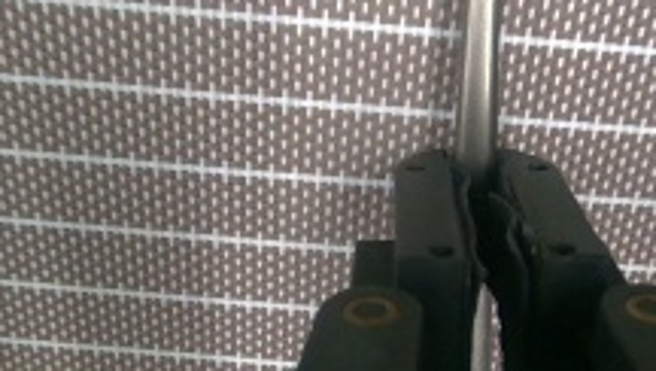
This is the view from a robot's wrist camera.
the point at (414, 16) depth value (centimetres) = 9.9
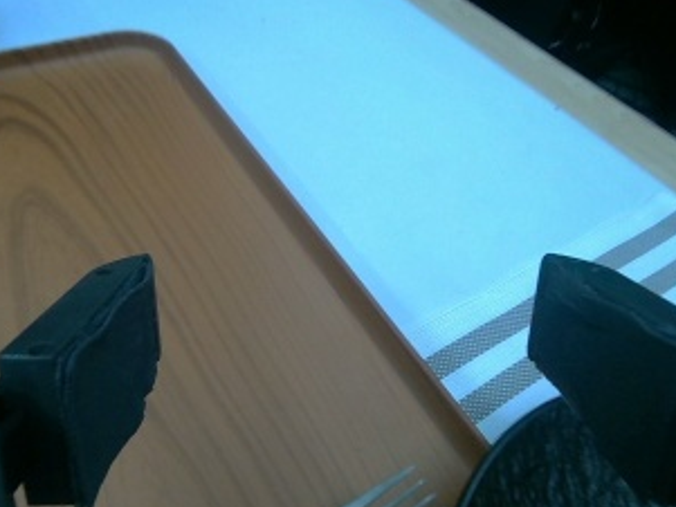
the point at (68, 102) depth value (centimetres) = 28.8
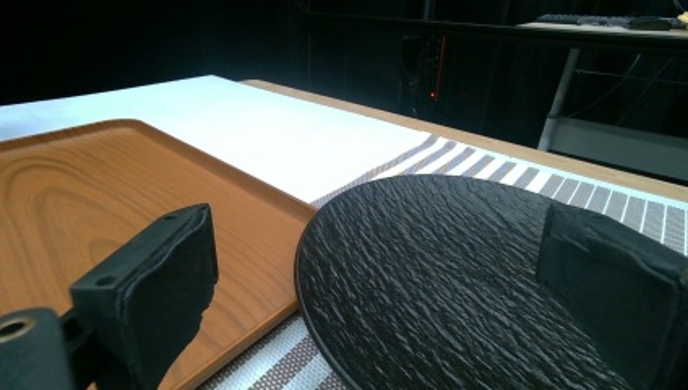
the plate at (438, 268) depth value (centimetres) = 20.5
